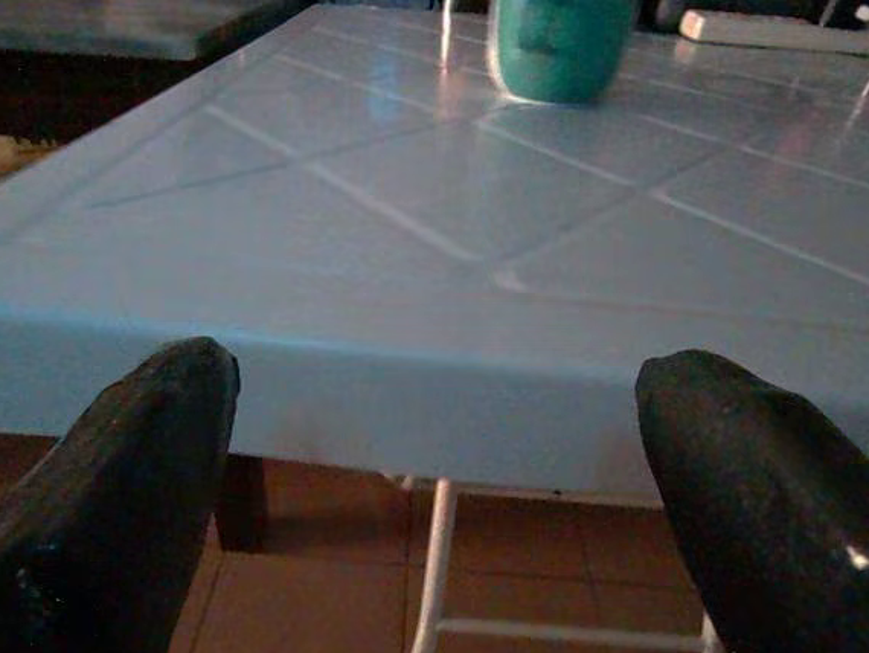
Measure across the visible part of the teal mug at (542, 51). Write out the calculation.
Physical size ≈ 7.2 cm
Edge pixels: (490, 51), (621, 51)
Size in pixels = 621 − 490 = 131 px
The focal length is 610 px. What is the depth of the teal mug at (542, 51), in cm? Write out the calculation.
Depth = focal length × physical size ÷ size in pixels = 610 × 7.2 ÷ 131 = 33.5 cm
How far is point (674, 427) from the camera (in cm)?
8.8
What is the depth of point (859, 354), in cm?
16.2
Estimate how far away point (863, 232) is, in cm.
23.5
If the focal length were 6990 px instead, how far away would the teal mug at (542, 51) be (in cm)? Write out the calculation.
Depth = focal length × physical size ÷ size in pixels = 6990 × 7.2 ÷ 131 = 384.2 cm
